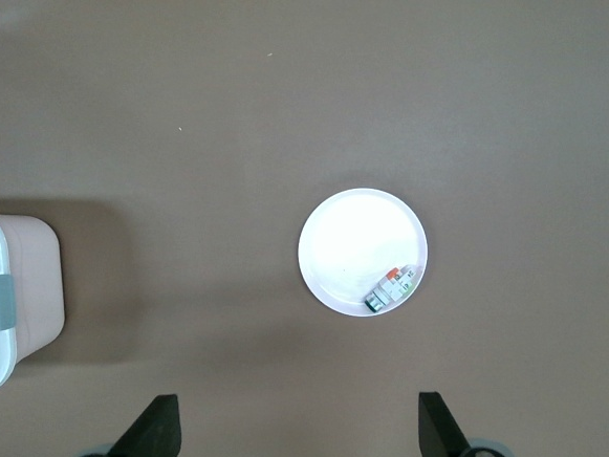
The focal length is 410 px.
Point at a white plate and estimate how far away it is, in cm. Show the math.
Pixel: (362, 233)
Endpoints: (299, 252), (427, 252)
Size in the image = 427 - 299 = 128 px
Physical size: about 18.4 cm
Distance = focal length * physical size / size in the image = 410 * 18.4 / 128 = 58.9 cm
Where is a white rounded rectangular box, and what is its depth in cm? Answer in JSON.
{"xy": [26, 314], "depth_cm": 51.4}
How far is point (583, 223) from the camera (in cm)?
58.2
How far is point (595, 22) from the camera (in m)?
0.551
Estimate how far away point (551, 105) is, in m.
0.565
